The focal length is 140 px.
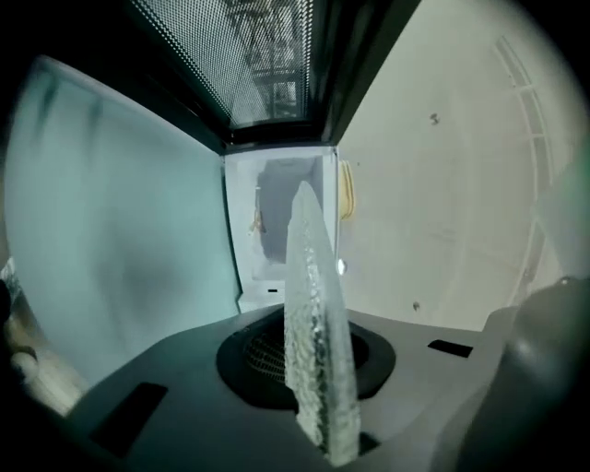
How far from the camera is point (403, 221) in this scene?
2.657 m

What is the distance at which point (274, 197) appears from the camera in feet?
1.759

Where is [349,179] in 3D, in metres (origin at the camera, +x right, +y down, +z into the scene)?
(0.133, -0.145, 0.338)

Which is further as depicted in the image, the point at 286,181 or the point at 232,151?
the point at 286,181

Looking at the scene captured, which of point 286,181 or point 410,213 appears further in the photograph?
point 410,213

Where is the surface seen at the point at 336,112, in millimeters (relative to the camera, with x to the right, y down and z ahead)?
(47, -153, 139)

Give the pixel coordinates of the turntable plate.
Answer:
(319,350)

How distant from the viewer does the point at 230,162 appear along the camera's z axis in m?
0.267

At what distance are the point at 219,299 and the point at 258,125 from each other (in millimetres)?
340

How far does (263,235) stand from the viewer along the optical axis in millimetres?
489

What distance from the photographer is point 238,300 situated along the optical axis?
344 millimetres

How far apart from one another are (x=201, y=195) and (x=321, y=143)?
9.52 inches

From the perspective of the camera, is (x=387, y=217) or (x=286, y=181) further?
(x=387, y=217)

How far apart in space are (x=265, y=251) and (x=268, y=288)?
17.5cm

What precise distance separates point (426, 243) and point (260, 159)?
124.28 inches

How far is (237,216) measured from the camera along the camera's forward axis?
298mm

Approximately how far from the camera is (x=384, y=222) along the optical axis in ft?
10.624

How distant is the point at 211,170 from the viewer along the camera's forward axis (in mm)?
248
